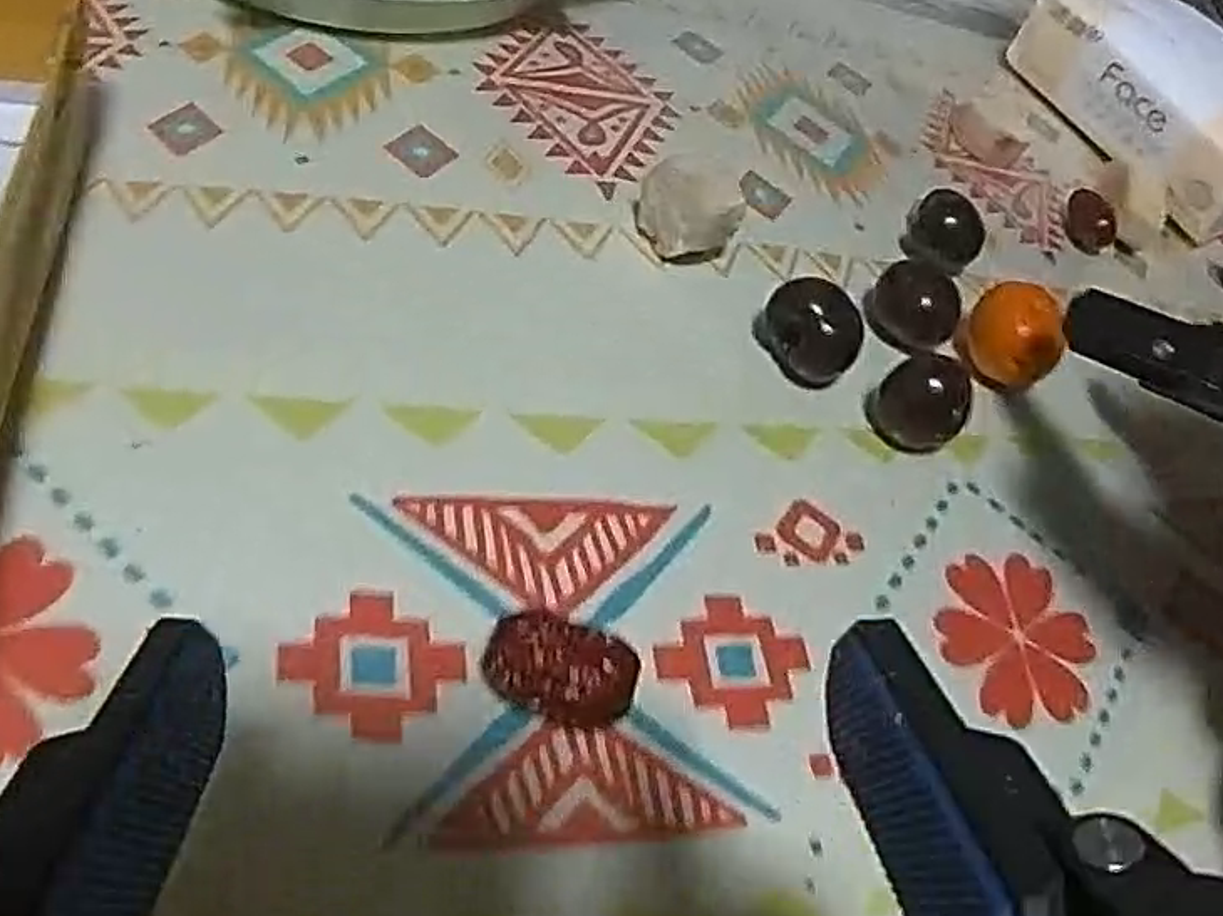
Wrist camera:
how long is the thing, the red date
Give it in metres.
=> around 0.031 m
Could you figure out which of the plums and the yellow-rimmed tray is farther away?
=> Farther: the plums
